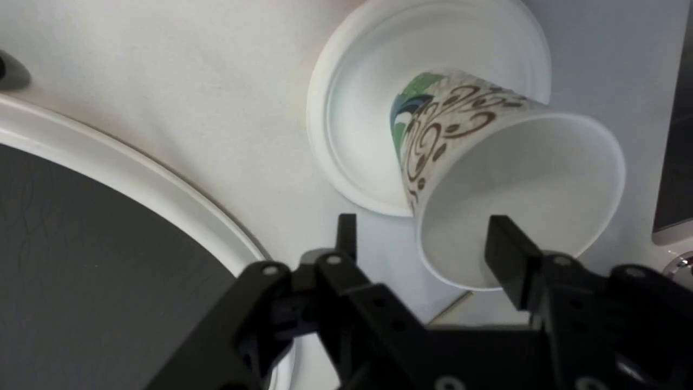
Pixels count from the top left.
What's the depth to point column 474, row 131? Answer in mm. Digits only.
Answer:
146
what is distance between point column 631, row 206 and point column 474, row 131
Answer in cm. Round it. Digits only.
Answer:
26
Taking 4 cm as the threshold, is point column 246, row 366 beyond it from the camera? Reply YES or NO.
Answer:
YES
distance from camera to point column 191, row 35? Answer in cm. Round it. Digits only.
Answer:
21
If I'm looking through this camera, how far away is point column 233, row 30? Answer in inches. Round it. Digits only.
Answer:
8
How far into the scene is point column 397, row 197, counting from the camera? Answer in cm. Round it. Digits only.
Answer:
28
